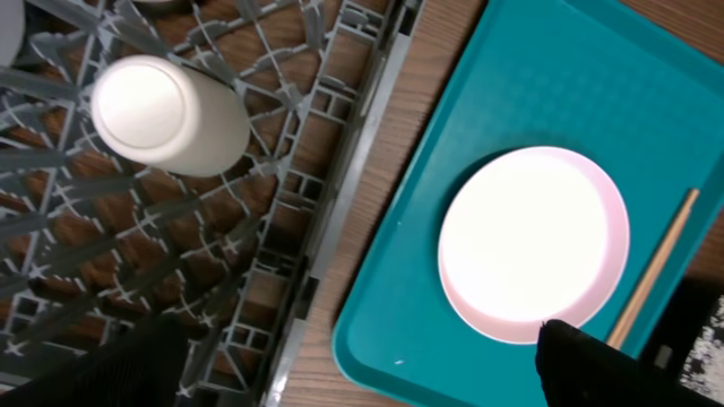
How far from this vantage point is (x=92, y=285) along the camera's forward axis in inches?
12.38

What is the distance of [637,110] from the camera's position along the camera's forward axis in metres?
0.352

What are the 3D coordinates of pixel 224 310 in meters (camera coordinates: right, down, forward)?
(-0.122, 0.093, 0.322)

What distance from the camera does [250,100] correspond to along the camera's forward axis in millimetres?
299

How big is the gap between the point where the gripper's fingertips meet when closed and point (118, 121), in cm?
18.0

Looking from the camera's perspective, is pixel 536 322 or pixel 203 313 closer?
pixel 203 313

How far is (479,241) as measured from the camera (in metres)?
0.348

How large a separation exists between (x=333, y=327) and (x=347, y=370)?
4.1cm

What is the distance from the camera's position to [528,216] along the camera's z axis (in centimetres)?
35.0

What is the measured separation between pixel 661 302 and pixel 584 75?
244mm

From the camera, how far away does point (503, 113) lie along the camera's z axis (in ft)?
1.106

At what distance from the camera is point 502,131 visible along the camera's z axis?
0.339m

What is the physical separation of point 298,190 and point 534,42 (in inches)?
9.90

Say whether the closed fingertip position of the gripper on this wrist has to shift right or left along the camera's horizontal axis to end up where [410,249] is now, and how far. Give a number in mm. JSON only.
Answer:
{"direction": "right", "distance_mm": 45}

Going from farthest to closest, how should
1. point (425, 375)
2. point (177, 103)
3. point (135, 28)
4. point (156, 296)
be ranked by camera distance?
point (425, 375), point (156, 296), point (135, 28), point (177, 103)

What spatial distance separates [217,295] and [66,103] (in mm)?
189

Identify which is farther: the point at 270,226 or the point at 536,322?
the point at 536,322

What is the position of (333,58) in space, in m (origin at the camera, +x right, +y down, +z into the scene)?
(-0.025, -0.121, 0.303)

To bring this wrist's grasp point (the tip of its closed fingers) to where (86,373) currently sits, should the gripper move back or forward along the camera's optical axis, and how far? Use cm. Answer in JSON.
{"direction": "back", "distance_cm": 3.2}

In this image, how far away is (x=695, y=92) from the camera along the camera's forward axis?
1.165 feet

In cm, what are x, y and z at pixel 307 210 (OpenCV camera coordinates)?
(-4.8, 0.5, 31.6)

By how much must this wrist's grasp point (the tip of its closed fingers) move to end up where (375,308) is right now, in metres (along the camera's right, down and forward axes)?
(0.012, 0.064, 0.253)

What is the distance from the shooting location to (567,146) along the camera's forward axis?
349 millimetres

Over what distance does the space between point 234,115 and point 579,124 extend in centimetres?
31.0

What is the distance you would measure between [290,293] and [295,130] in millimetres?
138

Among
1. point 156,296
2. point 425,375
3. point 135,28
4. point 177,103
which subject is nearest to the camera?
point 177,103

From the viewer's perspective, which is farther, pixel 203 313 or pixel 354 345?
pixel 354 345
